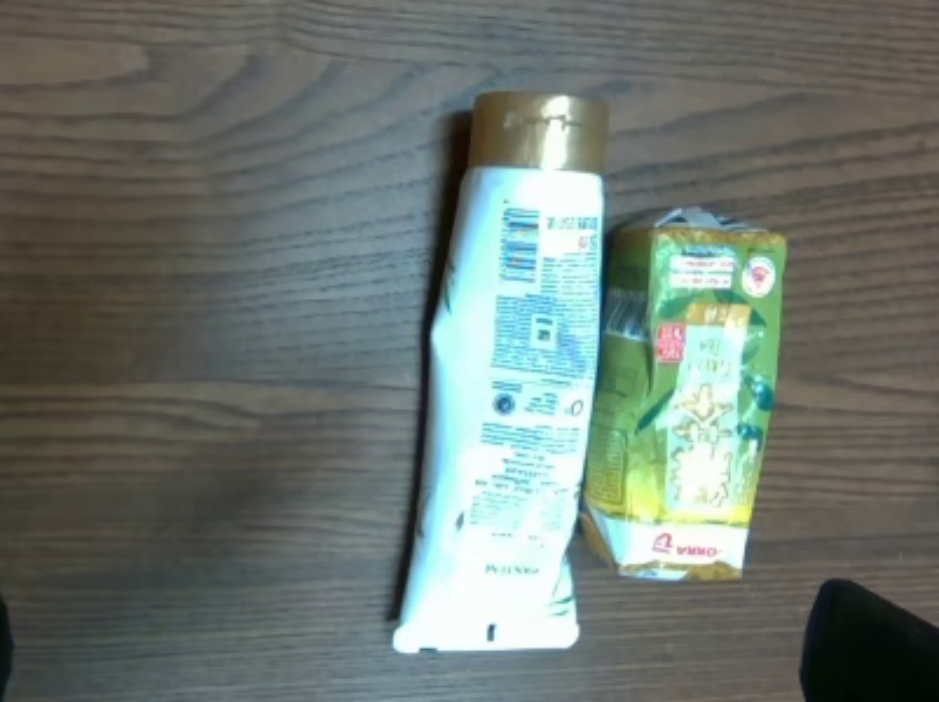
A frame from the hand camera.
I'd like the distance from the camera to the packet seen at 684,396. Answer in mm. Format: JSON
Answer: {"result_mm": 260}
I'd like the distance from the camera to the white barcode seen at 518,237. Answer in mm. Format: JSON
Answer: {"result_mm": 259}
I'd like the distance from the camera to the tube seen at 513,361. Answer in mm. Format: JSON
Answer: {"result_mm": 269}
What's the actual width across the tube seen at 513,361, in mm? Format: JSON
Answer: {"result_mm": 59}
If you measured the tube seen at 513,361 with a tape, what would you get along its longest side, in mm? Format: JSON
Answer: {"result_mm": 204}
